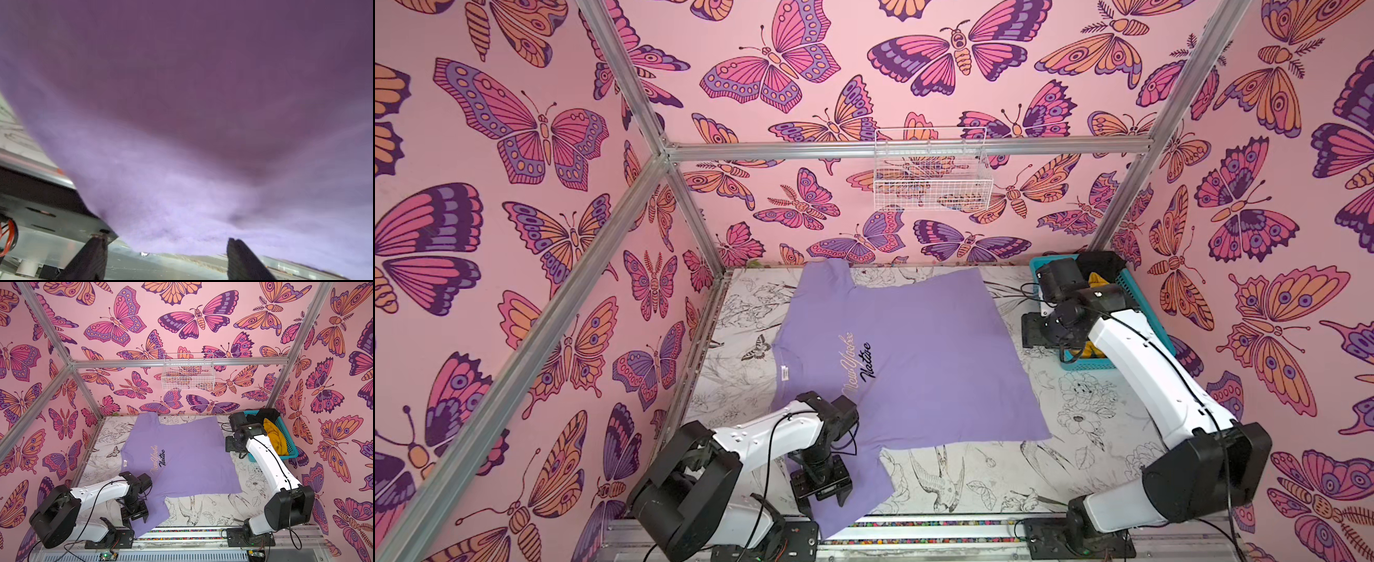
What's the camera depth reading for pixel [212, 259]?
0.176 meters
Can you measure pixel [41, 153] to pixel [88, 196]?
0.028 meters
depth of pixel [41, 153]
0.080 meters
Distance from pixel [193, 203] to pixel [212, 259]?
0.105 meters
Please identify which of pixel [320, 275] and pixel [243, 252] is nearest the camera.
pixel [243, 252]
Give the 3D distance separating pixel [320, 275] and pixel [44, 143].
0.205 meters
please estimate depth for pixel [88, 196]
0.095 meters
